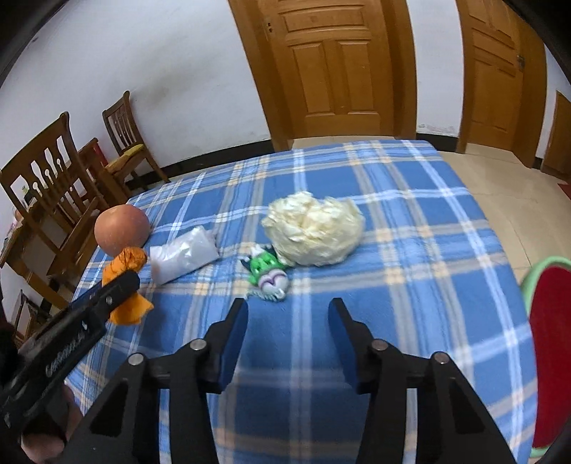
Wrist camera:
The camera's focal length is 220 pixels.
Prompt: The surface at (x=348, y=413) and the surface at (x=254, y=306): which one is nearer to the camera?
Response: the surface at (x=348, y=413)

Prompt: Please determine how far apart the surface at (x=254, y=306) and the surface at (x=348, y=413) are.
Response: 97 millimeters

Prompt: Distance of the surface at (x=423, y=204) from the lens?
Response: 172 millimeters

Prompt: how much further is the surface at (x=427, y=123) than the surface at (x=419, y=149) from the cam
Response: 808 millimeters

